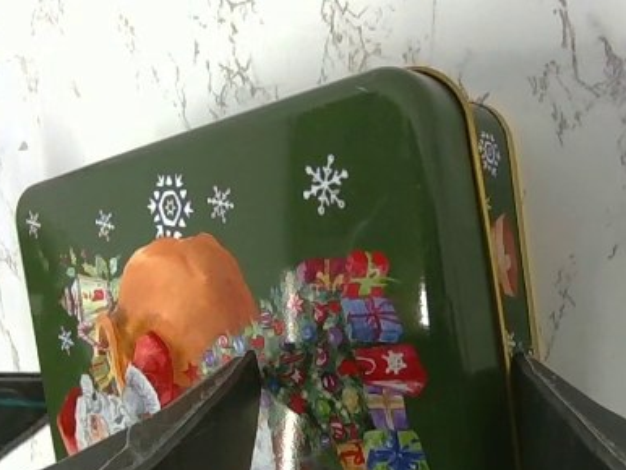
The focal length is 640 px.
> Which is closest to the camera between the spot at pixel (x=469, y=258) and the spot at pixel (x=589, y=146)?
The spot at pixel (x=469, y=258) sits closer.
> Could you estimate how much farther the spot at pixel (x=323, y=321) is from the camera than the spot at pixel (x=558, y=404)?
Something like 3.9 cm.
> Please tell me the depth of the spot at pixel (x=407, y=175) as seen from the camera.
Around 12.9 cm.
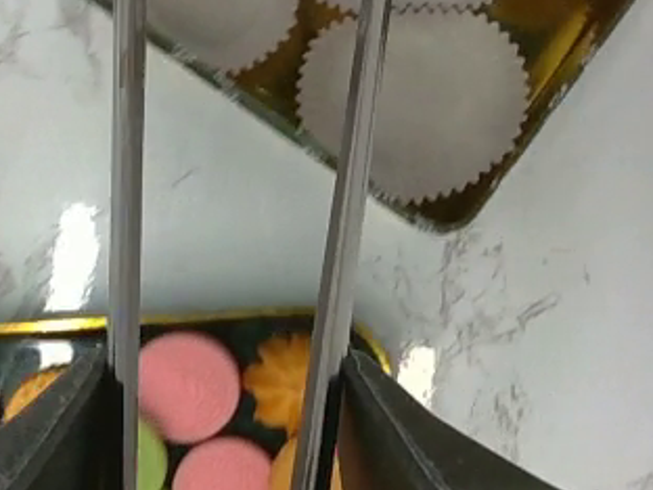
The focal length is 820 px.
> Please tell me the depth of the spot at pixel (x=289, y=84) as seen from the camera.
Around 29.9 cm.
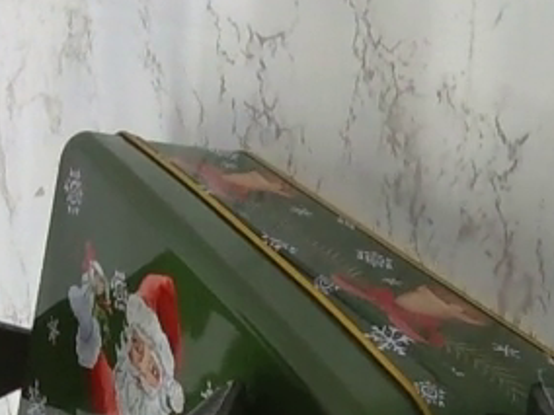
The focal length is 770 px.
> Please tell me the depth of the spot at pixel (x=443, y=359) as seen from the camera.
Around 14.5 cm.
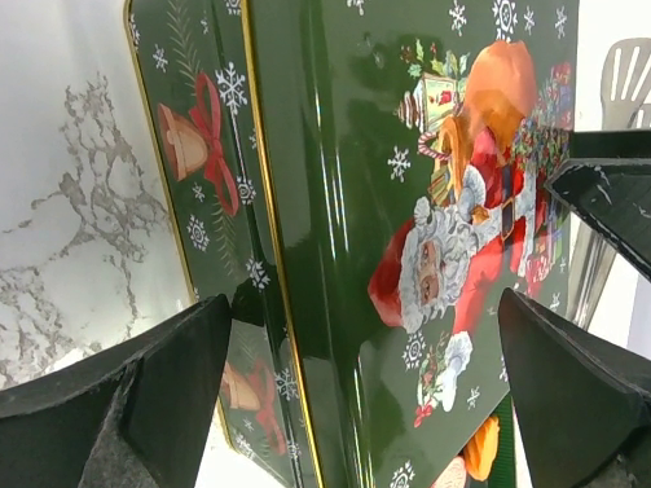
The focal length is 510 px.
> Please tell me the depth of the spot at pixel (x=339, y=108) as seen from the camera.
Around 10.8 cm.
